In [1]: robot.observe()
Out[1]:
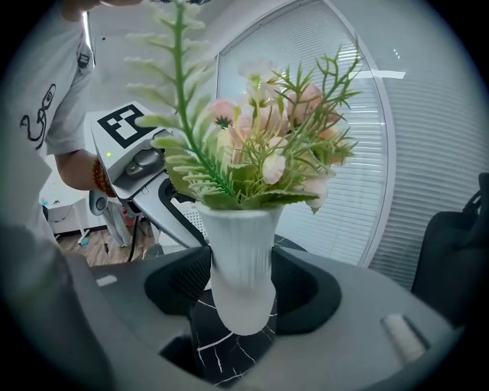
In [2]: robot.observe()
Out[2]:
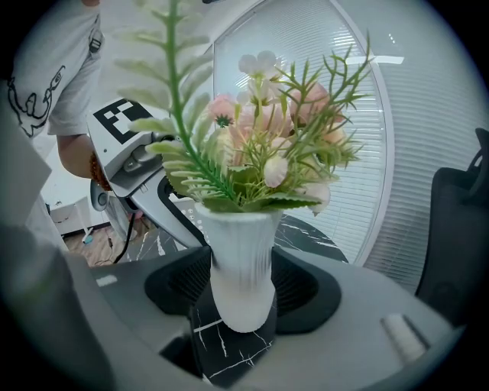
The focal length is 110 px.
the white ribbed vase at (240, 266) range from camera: 9 centimeters
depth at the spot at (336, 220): 44 centimeters
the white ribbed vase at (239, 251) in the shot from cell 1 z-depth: 8 centimeters
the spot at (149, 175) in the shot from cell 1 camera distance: 12 centimeters
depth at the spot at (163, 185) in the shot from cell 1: 12 centimeters
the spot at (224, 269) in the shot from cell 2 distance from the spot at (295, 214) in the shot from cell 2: 60 centimeters
